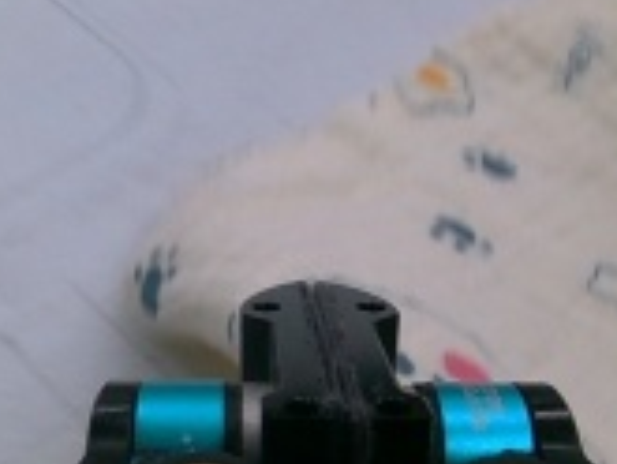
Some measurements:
Q: If you measured straight from the spot at pixel 360,72 to the spot at pixel 570,327 with a ruler, what would you get? (in mm) A rough figure will do. Leave out the unit.
A: 99
Q: Distance from camera: which is greater, the spot at pixel 409,181 or the spot at pixel 529,406?
A: spot at pixel 409,181
Q: What's the depth to the spot at pixel 360,72? (in mm) A rough figure will do. Leave out the unit.
A: 250
Q: How far into the scene is the spot at pixel 323,181, counting from the camera? (in mm) A rough figure will do. Leave out the unit.
A: 213
Q: If you measured straight from the spot at pixel 327,218 to the spot at pixel 529,406 with a ruler, what would you get? (in mm) A rough figure will do. Leave out the unit.
A: 121
Q: Which is further into the scene, the spot at pixel 420,155 or the spot at pixel 570,327?
A: spot at pixel 420,155
Q: How much distance separates the camera from the spot at pixel 327,218? (in mm) A rough figure will do. Leave out the unit.
A: 203
